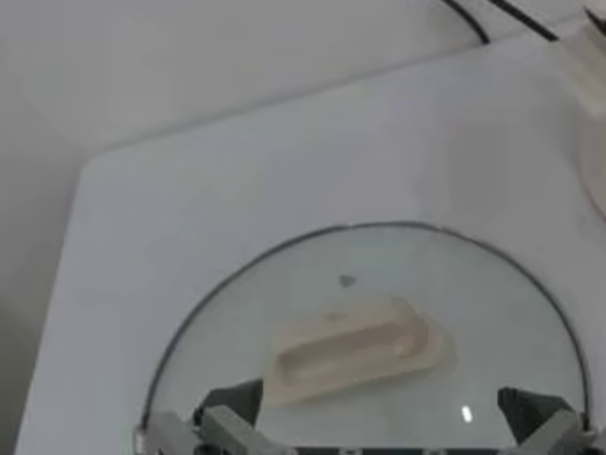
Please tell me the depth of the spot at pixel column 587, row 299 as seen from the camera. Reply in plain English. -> From the lens, the spot at pixel column 587, row 299 is about 36.7 centimeters away.
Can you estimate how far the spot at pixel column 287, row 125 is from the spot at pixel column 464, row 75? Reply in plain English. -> As the crow flies, the spot at pixel column 464, row 75 to the spot at pixel column 287, row 125 is 18.8 centimeters.
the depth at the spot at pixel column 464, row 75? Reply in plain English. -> The range from the camera to the spot at pixel column 464, row 75 is 59.5 centimeters.
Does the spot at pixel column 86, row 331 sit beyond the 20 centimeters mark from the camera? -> Yes
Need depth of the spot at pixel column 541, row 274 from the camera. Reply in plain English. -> The depth of the spot at pixel column 541, row 274 is 39.0 centimeters.
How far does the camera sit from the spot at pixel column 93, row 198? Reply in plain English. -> The distance between the camera and the spot at pixel column 93, row 198 comes out to 58.6 centimeters.
